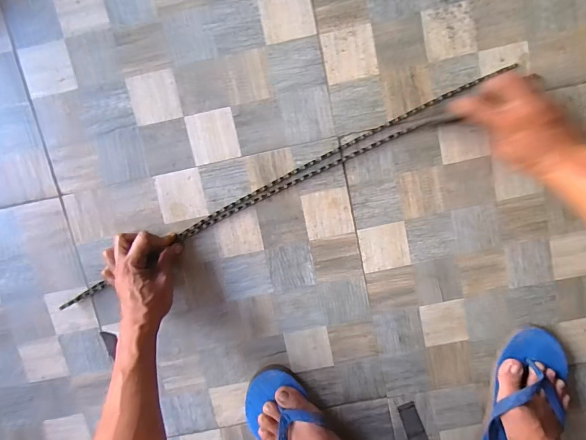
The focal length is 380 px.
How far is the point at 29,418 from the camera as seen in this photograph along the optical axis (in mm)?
600

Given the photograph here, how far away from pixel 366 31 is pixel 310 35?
7.5cm

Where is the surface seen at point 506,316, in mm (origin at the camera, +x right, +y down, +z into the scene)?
(314, 141, 564)

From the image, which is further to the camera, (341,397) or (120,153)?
(341,397)

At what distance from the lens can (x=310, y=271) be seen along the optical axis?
0.554 meters

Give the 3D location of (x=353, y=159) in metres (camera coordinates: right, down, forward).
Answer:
(0.083, -0.083, 0.529)

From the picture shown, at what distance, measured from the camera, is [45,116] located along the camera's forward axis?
52.1cm

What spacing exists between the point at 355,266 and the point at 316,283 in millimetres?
61

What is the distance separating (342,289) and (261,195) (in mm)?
180

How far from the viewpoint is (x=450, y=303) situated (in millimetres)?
562

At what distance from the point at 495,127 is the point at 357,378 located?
1.308 feet

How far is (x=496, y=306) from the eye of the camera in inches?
22.05

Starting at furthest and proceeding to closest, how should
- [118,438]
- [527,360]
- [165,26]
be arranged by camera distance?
[527,360] > [165,26] > [118,438]

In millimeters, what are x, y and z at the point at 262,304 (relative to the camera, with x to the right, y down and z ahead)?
(-45, 123, 561)

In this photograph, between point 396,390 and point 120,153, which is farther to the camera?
point 396,390

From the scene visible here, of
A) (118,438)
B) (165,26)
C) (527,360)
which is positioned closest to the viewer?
(118,438)

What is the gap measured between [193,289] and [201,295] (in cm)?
1.4

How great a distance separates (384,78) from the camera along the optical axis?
0.511 meters

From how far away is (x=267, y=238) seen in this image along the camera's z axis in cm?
54.8

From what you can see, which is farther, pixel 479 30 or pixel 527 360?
pixel 527 360

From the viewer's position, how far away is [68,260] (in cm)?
54.8

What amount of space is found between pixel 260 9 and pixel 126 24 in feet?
0.576

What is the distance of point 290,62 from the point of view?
50.8 cm
